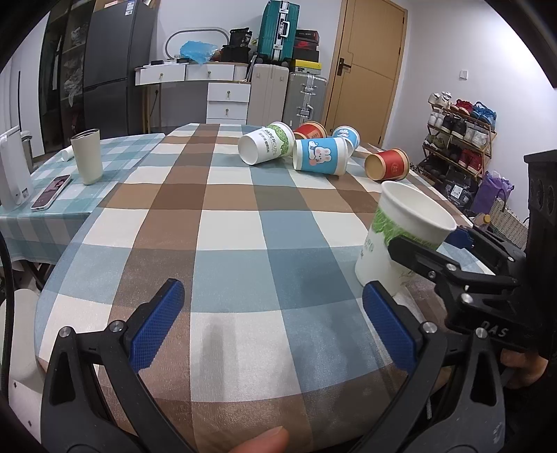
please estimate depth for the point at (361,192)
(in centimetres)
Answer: 33.9 cm.
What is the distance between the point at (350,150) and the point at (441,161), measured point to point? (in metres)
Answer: 1.811 m.
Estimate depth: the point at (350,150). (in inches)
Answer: 17.9 in.
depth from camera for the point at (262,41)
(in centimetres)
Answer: 134.6 cm.
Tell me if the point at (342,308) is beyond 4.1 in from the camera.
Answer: Yes.
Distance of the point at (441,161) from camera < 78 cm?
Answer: No.
